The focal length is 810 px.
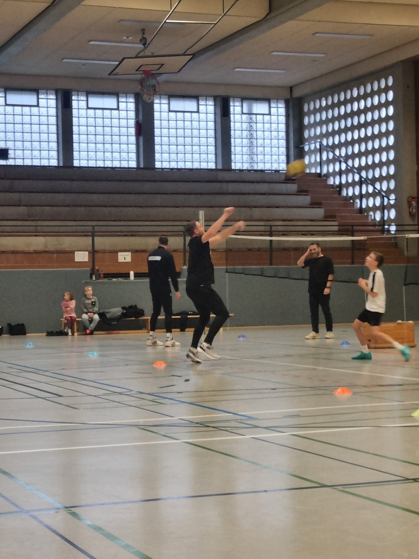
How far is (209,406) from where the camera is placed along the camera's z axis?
266 inches

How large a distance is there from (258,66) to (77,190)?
6.78 metres

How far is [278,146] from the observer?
28.9m

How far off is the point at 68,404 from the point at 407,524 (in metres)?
4.22

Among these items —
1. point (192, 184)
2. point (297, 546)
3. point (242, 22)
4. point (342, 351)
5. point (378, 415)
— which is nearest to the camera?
point (297, 546)

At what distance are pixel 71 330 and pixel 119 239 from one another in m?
3.61

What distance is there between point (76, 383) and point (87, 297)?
9.74 m

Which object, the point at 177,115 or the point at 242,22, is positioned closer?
the point at 242,22

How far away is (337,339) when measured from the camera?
15.1 metres

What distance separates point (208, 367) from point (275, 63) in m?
16.6

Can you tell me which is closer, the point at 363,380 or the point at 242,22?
the point at 363,380

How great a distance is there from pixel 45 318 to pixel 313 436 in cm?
1464

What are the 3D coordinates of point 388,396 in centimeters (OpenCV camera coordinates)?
(159, 104, 720)

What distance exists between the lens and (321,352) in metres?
12.2

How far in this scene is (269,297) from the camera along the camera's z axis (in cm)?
2081

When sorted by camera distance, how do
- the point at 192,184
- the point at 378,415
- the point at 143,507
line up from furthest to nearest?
the point at 192,184 > the point at 378,415 > the point at 143,507

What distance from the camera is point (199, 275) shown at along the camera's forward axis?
409 inches

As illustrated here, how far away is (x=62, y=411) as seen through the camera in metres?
6.57

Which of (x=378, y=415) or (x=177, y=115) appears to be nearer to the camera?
(x=378, y=415)

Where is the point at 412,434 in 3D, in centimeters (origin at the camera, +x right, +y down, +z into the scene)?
(134, 102, 533)

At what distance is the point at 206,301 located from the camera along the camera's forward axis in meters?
10.4

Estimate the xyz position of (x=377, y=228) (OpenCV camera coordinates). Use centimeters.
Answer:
(501, -154, 2420)

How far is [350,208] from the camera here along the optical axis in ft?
84.4
